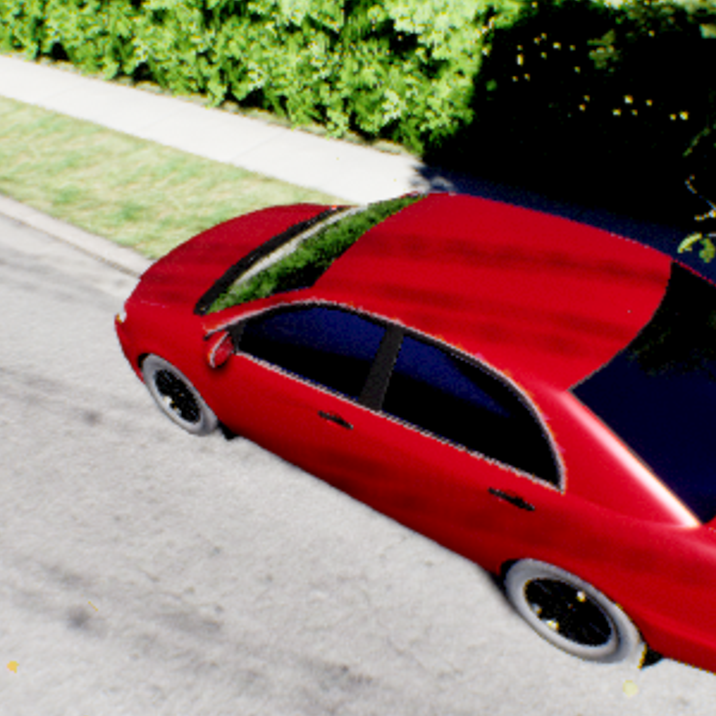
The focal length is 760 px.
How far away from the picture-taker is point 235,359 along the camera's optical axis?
471cm

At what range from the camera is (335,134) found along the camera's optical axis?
9.20 m

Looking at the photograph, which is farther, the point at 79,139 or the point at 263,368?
the point at 79,139

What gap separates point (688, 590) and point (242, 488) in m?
2.91

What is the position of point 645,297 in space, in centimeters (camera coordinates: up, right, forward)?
(31, 147, 396)

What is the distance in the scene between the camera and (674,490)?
3401 mm

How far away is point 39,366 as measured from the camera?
252 inches

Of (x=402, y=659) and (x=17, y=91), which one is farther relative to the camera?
(x=17, y=91)

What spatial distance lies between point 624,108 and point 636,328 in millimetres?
4146

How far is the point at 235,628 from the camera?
4.38m

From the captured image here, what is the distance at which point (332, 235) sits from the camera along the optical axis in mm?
5001

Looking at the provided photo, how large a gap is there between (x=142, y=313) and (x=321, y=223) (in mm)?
1457

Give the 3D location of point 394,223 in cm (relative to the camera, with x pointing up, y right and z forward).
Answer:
(82, 22, 469)

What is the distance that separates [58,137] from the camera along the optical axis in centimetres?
1000

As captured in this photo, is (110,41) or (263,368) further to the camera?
(110,41)

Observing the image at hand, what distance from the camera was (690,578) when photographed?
3.35 metres

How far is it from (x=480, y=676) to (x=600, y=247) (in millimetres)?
2428

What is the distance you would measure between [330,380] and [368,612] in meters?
1.37

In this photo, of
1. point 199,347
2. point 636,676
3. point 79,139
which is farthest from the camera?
point 79,139

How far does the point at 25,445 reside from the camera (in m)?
5.67

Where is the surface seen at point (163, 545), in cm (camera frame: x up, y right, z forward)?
(-121, -126, 488)

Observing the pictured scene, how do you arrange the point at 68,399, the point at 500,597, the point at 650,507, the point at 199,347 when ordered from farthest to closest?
the point at 68,399 → the point at 199,347 → the point at 500,597 → the point at 650,507

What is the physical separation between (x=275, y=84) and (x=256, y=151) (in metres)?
1.00
